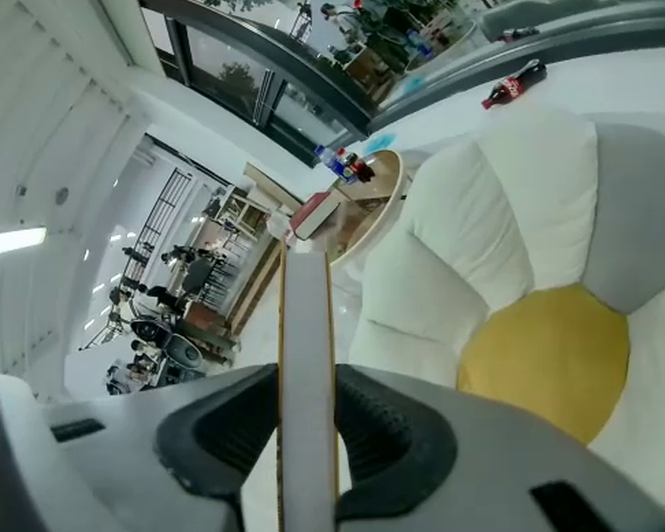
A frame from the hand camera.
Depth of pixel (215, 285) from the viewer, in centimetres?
around 305.1 cm

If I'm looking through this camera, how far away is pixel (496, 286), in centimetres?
around 39.5 cm

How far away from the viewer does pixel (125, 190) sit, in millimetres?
around 3296 mm

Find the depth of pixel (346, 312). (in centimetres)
around 116.7 cm

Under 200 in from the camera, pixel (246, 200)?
yes

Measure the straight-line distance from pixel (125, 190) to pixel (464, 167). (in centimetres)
around 603.6 cm

